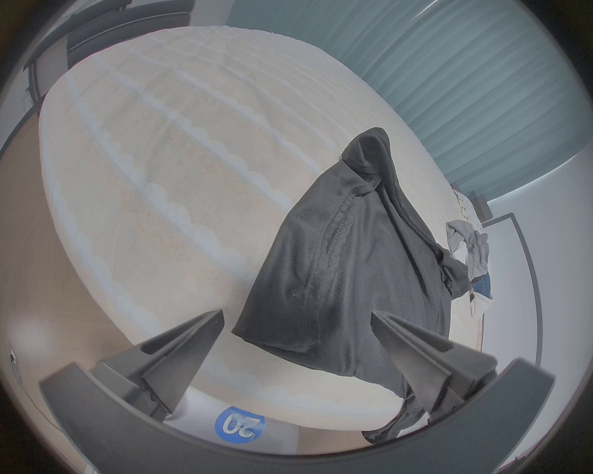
From where the picture was taken, pixel (276, 121) is about 19.1 centimeters away.
Pixel (254, 228) sits 13.3 centimeters from the camera.
The camera sees pixel (331, 95) at a depth of 31.7 centimeters.
In this image, the depth of pixel (224, 136) is roughly 14.7 centimeters.
The distance from the camera to pixel (149, 255) is 8.9 centimeters.
